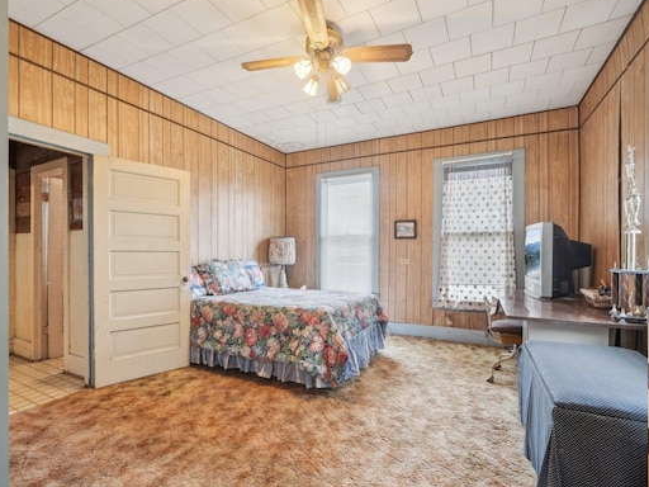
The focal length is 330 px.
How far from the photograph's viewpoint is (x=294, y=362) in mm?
2849

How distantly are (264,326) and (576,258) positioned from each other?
2919 mm

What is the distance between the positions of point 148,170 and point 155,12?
1.34 m

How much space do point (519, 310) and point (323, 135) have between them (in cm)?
348

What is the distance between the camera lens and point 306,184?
5459 mm

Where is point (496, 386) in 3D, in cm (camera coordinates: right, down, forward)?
(152, 126, 289)

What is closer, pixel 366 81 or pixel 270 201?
pixel 366 81

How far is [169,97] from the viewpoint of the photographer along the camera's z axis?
373 cm

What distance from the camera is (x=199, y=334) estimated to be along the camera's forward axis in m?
3.42

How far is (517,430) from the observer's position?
2.18 meters

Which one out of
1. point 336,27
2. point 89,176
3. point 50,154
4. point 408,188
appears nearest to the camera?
point 336,27

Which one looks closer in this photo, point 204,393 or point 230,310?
point 204,393

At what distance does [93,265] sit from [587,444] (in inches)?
136

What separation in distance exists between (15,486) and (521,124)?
5358 mm

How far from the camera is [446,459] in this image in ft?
6.18

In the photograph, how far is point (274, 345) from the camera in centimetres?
298

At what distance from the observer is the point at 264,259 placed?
17.0ft

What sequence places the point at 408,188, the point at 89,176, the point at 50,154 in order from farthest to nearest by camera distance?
1. the point at 408,188
2. the point at 50,154
3. the point at 89,176

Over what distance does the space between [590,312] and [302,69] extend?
2.61 m

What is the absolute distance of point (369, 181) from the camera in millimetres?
5009

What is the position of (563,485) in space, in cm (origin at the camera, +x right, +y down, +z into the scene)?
(91, 92, 124)

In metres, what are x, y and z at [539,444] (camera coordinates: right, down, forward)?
(1.01, 0.95, 1.53)
